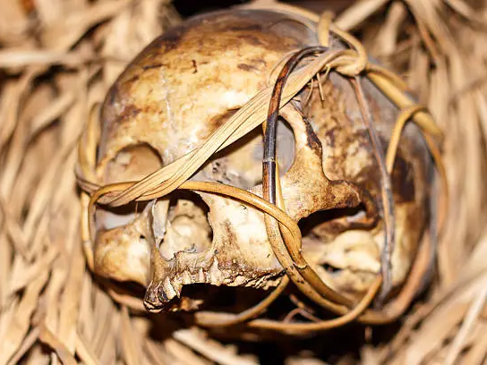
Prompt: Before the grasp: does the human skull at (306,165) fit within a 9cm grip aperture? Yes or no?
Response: no

